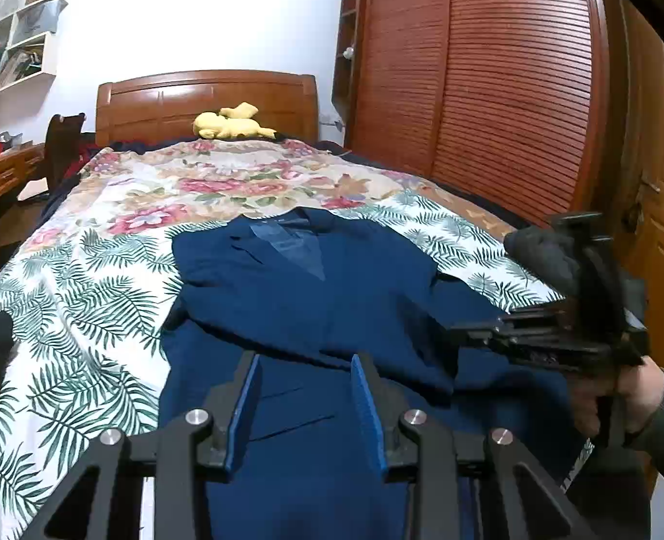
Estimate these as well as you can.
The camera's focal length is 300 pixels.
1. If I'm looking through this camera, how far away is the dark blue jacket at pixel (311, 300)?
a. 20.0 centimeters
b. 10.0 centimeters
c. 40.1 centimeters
c
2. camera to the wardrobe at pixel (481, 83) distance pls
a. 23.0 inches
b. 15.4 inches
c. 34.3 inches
c
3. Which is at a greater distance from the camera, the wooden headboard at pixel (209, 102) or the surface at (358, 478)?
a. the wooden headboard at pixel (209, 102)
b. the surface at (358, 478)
a
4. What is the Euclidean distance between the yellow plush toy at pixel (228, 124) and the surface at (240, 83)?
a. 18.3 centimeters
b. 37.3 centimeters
b
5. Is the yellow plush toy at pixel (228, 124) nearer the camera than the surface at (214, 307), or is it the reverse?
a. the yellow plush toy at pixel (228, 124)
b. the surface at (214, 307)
b
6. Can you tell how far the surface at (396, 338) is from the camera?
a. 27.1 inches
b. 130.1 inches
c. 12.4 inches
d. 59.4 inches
c
